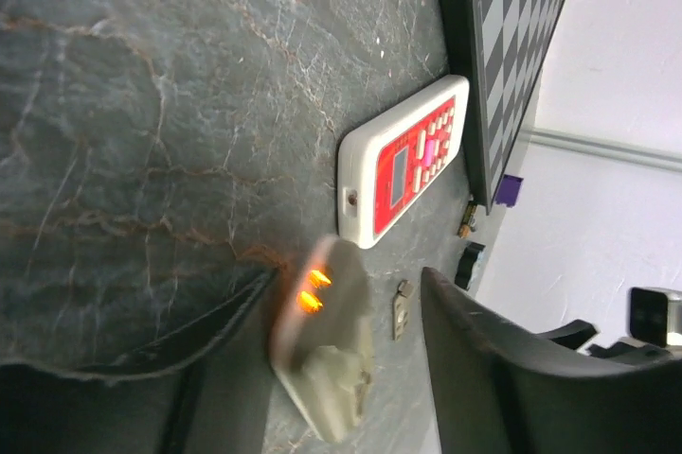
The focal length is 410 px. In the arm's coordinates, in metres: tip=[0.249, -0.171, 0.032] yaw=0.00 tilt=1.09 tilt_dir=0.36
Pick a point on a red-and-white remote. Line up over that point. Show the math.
Red-and-white remote: pixel (398, 150)
Spot straight below the gripper: (292, 259)
Offset right in the image ≈ 0.057 m
Offset up in the image ≈ 0.028 m
Image right, in the arm's axes = (cos(yaw), sin(yaw)) = (cos(0.00), sin(0.00)) = (1.000, 0.000)
Image up, in the arm's axes = (-sin(yaw), cos(yaw)) = (0.000, 1.000)
Move = offset right × image right + offset up × image up = 0.057 × (1.000, 0.000) + 0.028 × (0.000, 1.000) = (0.057, 0.028) m
Target = tip + move = (0.249, -0.171) + (0.057, 0.028) = (0.306, -0.143) m
Length of the move = √(0.057² + 0.028²) = 0.064 m
Lined up already (within 0.02 m)? 0.064 ≥ 0.02, so no
